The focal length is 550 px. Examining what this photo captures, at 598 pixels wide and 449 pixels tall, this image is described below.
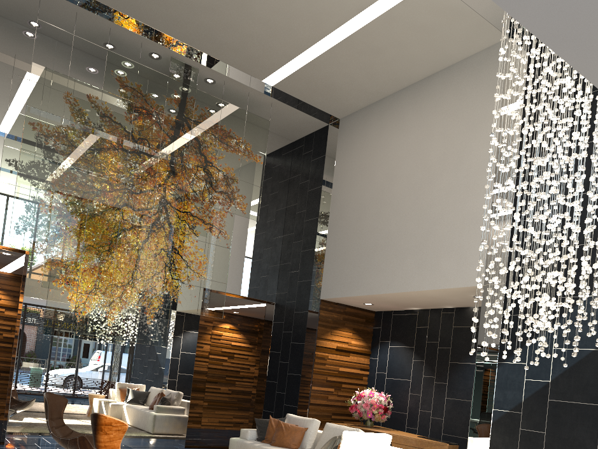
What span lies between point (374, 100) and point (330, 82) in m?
0.82

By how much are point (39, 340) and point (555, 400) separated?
6.92 metres

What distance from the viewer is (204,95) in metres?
9.17

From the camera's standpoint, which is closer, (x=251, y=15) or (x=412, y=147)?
(x=251, y=15)

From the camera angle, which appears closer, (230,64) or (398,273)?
(398,273)

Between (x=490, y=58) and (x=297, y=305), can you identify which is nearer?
(x=490, y=58)

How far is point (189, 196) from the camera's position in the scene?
8.71 meters

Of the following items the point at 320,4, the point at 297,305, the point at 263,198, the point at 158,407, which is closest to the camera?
the point at 320,4

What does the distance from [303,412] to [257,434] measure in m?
1.48

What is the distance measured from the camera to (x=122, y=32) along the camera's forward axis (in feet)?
28.0

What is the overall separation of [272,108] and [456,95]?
3.28 meters

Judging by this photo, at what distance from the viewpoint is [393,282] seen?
8.08 meters

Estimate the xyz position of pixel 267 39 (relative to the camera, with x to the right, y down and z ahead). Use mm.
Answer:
(-429, -2432, 8288)

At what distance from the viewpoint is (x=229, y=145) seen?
9.29 metres

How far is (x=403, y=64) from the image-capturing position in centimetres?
848

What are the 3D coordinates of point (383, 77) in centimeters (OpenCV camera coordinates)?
(124, -208, 885)

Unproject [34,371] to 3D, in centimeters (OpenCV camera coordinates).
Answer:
(-387, 209, 771)

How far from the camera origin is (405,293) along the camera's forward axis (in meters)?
7.96

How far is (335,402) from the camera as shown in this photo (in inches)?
362

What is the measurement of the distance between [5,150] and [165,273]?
2.74m

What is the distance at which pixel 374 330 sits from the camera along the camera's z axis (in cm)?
992

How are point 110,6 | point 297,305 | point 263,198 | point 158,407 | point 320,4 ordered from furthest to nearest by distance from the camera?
point 263,198 → point 297,305 → point 158,407 → point 110,6 → point 320,4

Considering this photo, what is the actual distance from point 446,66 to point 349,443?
5.41 metres
